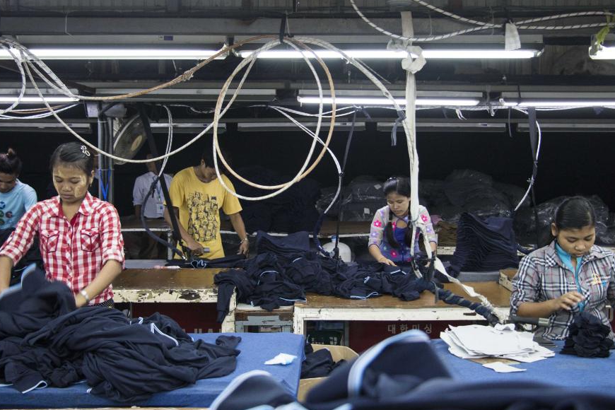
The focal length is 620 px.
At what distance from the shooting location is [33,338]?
7.67 ft

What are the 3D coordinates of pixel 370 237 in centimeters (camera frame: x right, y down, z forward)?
(51, 26, 501)

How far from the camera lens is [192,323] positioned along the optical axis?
469 centimetres

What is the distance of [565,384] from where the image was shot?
7.39 ft

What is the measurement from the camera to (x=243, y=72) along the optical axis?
620cm

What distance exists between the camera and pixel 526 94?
17.8 ft

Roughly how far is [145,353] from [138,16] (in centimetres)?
234

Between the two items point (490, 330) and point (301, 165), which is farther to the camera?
point (301, 165)

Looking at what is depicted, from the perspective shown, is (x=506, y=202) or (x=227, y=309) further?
(x=506, y=202)

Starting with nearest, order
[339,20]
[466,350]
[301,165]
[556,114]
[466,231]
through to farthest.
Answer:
[466,350], [339,20], [466,231], [556,114], [301,165]

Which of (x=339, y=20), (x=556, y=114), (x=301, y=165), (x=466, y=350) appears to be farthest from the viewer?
(x=301, y=165)

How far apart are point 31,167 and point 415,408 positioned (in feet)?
29.5

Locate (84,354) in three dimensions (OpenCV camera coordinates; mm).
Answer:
(-824, 552, 2309)

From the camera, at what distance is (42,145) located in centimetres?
886

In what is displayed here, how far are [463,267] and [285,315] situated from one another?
1706 mm

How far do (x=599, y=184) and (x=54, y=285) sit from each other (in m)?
7.75

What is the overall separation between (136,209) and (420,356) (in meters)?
7.77

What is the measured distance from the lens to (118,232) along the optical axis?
3109 millimetres

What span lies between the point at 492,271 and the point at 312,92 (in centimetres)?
210

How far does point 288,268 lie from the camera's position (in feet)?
14.8

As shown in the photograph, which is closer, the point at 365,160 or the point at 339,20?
the point at 339,20

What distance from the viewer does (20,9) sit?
16.5 feet

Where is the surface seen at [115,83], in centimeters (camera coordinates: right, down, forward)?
(-158, -100, 513)
